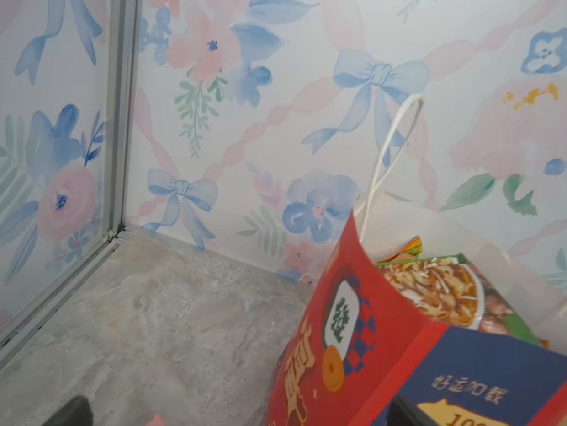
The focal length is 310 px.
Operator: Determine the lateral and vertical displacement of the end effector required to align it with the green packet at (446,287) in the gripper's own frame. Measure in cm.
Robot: Shift 18.3 cm to the right and 7.3 cm down.
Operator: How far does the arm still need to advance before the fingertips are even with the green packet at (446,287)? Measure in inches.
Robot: About 6.3 in, forward only.
